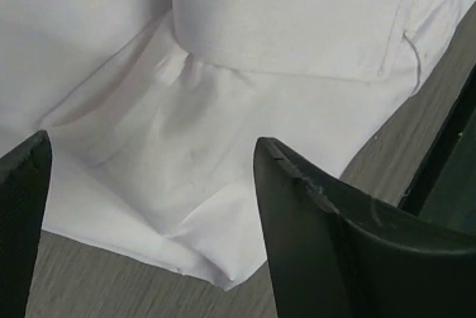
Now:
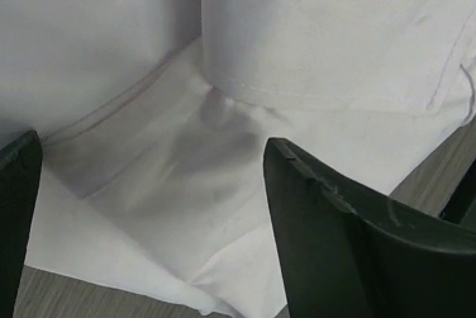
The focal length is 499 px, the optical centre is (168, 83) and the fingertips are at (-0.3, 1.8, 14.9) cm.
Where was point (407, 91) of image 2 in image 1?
[357, 59]
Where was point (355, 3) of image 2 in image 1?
out of view
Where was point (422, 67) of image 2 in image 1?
[367, 35]
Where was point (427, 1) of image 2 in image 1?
out of view
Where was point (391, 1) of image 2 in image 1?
out of view
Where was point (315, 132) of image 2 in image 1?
[277, 95]
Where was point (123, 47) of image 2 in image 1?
[107, 16]
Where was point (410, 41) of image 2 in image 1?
[353, 9]
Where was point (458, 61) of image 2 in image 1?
[401, 31]
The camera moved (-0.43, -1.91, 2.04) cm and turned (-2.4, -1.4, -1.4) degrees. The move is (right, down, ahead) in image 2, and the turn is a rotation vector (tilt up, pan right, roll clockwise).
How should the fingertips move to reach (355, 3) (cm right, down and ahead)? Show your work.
Match in image 1: out of view, so can't triangulate
Depth ≈ 13.3 cm
Right of the camera = (x - centre x) * depth / focal length = (355 - 168) * 13.3 / 499 = 5.0 cm
Down from the camera = (y - centre y) * depth / focal length = (3 - 83) * 13.3 / 499 = -2.1 cm
Offset = (right, down, depth) - fingertips = (5.0, -2.1, 13.3) - (-0.3, 1.8, 14.9) = (5.3, -3.9, -1.6) cm
Between the fingers? no
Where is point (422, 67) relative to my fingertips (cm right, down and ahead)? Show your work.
Match in image 1: (367, 35)
Lens distortion: small
With the camera's turn undone = (367, 35) rotated by (2.4, 1.4, 1.4) degrees = (384, 18)
Disparity in y = 18 - 67 = -49 px
Pixels from centre = 18 - 83 = -65 px
Depth = (focal length * move down - pixels from centre * move ahead) / disparity = (499 * (-1.91) - (-65) * 2.04) / (-49) = (-953.09 - (-132.6)) / (-49) = -820.49 / (-49) = 16.7 cm
Right of the camera = (x - centre x) * depth / focal length = (422 - 168) * 16.7 / 499 = 8.5 cm
Down from the camera = (y - centre y) * depth / focal length = (67 - 83) * 16.7 / 499 = -0.5 cm
Offset = (right, down, depth) - fingertips = (8.5, -0.5, 16.7) - (-0.3, 1.8, 14.9) = (8.8, -2.3, 1.8) cm
Between the fingers? no
